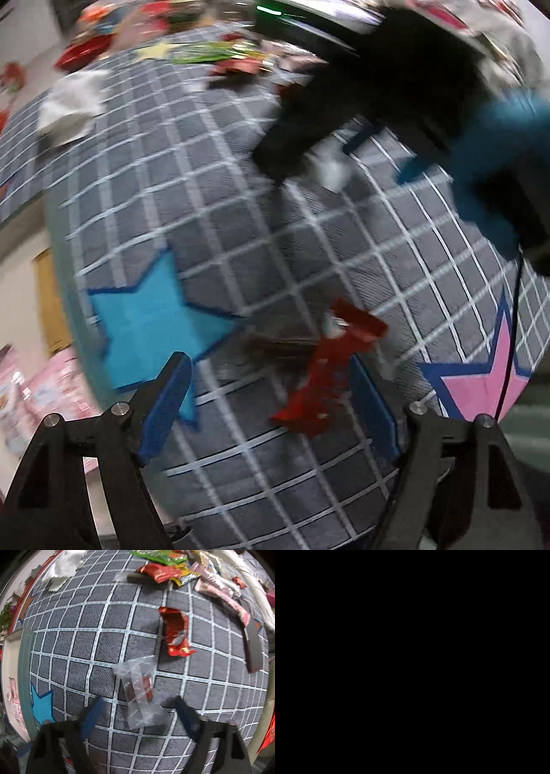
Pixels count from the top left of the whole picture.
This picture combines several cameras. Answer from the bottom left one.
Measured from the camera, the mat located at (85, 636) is 4 inches away.
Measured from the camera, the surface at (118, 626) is 4 inches away.
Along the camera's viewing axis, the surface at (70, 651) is 5 inches out.
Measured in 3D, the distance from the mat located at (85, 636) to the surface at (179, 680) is 5 inches.
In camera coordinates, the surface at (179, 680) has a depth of 4 inches.
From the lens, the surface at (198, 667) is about 4 inches away.
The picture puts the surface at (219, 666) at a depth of 4 inches.
